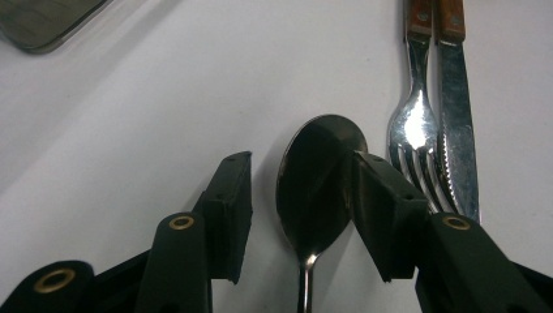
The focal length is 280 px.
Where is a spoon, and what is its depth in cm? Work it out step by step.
Location: (312, 183)
Edge pixels: (277, 203), (348, 221)
Apparent size = sqrt((348 - 277)^2 + (221 - 203)^2) = 73 px
True size ≈ 2.4 cm
Distance = focal length * true size / apparent size = 280 * 2.4 / 73 = 9.2 cm
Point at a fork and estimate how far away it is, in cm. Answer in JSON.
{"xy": [414, 125], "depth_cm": 12.9}
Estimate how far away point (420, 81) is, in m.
0.138
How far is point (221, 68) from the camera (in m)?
0.137
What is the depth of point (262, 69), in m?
0.139
